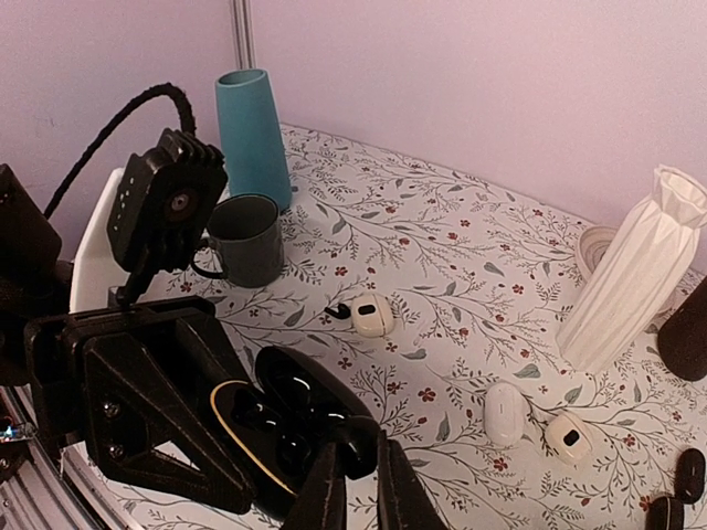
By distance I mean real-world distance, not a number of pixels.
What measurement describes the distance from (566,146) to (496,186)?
0.150 m

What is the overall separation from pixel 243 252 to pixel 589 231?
0.512 m

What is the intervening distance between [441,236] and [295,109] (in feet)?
1.526

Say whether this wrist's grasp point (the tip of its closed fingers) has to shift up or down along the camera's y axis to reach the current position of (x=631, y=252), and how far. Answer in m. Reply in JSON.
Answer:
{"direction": "up", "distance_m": 0.062}

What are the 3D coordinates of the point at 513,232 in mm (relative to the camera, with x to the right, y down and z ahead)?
(245, -47, 549)

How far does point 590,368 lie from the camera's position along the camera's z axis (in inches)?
14.33

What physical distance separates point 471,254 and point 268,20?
0.617 meters

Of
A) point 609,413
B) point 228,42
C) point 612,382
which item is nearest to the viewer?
point 609,413

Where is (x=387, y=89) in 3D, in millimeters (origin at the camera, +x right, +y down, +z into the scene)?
(59, -318, 644)

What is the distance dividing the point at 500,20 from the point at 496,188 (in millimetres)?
293

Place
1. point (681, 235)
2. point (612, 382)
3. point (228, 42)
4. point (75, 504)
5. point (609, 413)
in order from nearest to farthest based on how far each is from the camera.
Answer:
point (681, 235), point (75, 504), point (609, 413), point (612, 382), point (228, 42)

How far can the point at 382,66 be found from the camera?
24.37 inches

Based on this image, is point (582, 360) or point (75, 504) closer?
point (75, 504)

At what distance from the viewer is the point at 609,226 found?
0.525m

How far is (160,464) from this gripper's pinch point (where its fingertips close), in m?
0.084

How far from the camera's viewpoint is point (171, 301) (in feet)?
0.565

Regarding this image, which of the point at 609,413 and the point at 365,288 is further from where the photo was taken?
the point at 365,288

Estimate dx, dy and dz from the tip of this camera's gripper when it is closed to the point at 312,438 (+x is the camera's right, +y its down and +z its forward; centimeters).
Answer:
(-1.6, 0.6, 2.2)

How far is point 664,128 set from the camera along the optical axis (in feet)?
1.353

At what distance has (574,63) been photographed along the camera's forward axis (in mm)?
441

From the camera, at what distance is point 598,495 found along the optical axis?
27.0cm

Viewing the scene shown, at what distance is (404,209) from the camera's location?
0.584 metres

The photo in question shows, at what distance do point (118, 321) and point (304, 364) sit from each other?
81 mm

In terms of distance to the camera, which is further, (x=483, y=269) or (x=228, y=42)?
(x=228, y=42)

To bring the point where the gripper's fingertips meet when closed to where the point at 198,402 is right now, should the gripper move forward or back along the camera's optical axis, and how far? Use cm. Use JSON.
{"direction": "forward", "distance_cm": 5.3}

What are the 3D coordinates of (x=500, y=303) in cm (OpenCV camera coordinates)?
(18.4, 5.1, 45.0)

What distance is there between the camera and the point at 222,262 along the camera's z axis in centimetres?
43.9
